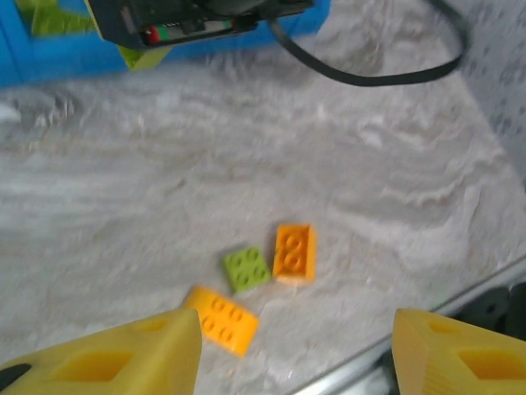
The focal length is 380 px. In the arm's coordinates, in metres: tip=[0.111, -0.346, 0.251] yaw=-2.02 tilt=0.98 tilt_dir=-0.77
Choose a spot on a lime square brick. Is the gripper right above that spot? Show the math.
Lime square brick: at (245, 267)
Going straight down, the gripper lands at: (167, 360)
Gap right in the picture ≈ 0.050 m
Gap up in the picture ≈ 0.072 m
Picture right, in the arm's axes = (cos(yaw), sin(yaw)) = (cos(-2.02), sin(-2.02)) = (-0.434, -0.901)
Picture up, in the arm's axes = (-sin(yaw), cos(yaw)) = (0.901, -0.434)
Move = gap right * picture right + gap up * picture up = 0.050 * (-0.434, -0.901) + 0.072 * (0.901, -0.434) = (0.043, -0.076) m
Target = tip + move = (0.111, -0.346) + (0.043, -0.076) = (0.154, -0.422) m
Distance to move = sqrt(0.043^2 + (-0.076)^2) = 0.087 m
Lined up (within 0.02 m)? 0.087 >= 0.02, so no
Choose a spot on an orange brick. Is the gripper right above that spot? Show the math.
Orange brick: at (293, 250)
Going straight down, the gripper lands at: (167, 360)
Gap right in the picture ≈ 0.091 m
Gap up in the picture ≈ 0.089 m
Picture right, in the arm's axes = (cos(yaw), sin(yaw)) = (cos(-2.02), sin(-2.02)) = (-0.434, -0.901)
Picture up, in the arm's axes = (-sin(yaw), cos(yaw)) = (0.901, -0.434)
Move = gap right * picture right + gap up * picture up = 0.091 * (-0.434, -0.901) + 0.089 * (0.901, -0.434) = (0.041, -0.121) m
Target = tip + move = (0.111, -0.346) + (0.041, -0.121) = (0.152, -0.467) m
Distance to move = sqrt(0.041^2 + (-0.121)^2) = 0.128 m
Lined up (within 0.02 m)? 0.128 >= 0.02, so no
